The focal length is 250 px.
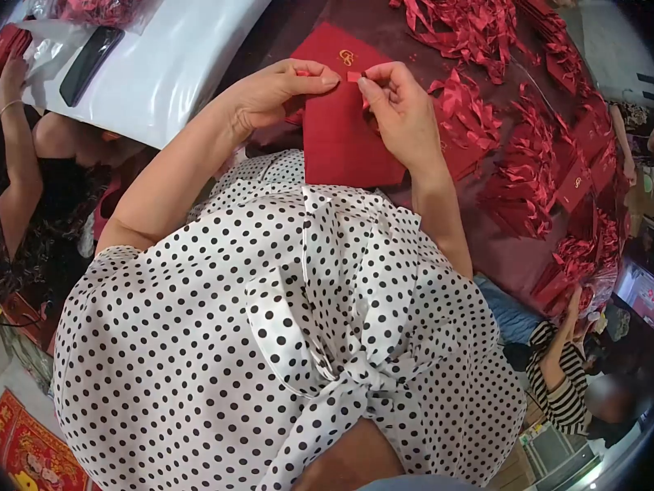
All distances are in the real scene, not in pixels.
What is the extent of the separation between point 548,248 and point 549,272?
0.11m

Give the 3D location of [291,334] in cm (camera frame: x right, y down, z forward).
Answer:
(-1.5, 3.7, 10.1)

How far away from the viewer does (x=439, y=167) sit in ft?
0.72

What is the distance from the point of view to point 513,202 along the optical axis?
1.275 feet

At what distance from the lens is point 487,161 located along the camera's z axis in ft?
1.44

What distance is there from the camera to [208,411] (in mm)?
90

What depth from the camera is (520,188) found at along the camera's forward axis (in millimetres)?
367

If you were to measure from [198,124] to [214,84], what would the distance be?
0.14 metres

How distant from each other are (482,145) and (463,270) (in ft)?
0.79

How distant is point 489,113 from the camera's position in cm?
36.5

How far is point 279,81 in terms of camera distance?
0.20 m

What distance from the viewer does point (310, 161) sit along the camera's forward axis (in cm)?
27.2

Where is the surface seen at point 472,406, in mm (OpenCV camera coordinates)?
(124, 134, 152)

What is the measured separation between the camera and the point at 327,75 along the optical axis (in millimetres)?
215

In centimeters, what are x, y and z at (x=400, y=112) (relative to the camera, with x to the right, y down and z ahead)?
(7.2, -12.8, 21.1)
